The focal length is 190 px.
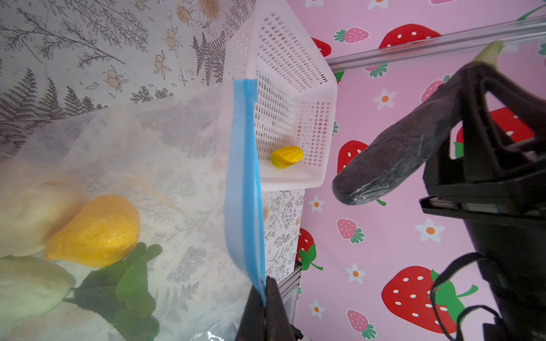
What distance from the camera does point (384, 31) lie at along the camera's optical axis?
534 mm

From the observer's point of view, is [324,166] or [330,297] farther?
[330,297]

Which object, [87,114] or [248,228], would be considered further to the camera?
[87,114]

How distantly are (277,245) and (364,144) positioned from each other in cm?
43.2

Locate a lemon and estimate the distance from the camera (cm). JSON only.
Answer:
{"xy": [94, 233], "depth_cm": 16.3}

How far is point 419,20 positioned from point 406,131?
1.855ft

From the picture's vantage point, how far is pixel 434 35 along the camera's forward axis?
51.6 cm

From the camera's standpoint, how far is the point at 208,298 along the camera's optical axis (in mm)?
381

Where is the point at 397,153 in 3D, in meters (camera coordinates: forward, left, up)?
(0.128, -0.089, 0.016)

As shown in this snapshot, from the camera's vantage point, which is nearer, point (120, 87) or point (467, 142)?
point (467, 142)

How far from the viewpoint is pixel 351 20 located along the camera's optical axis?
0.511 meters

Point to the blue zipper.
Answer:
(244,177)

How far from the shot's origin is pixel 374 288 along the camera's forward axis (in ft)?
2.062

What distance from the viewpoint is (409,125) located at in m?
0.136

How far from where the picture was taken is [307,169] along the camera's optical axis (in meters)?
0.541

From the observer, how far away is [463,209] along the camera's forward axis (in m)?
0.146

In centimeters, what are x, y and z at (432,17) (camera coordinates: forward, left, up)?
(46.8, -41.0, 37.0)

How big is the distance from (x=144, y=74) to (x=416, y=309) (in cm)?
83.8

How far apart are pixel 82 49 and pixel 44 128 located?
0.085 metres
